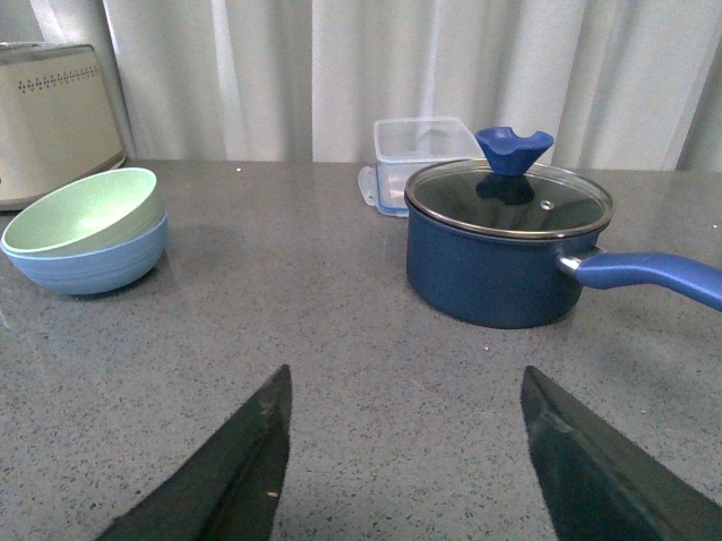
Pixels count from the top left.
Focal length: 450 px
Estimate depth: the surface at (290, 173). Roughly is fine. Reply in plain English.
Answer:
It's roughly 0.70 meters from the lens.
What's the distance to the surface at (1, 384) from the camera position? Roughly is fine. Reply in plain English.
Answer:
I'd say 0.31 meters.
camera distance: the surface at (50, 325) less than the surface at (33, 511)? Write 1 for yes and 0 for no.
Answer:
0
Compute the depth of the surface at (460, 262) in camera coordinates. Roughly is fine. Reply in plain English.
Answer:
The surface at (460, 262) sits about 0.34 meters away.
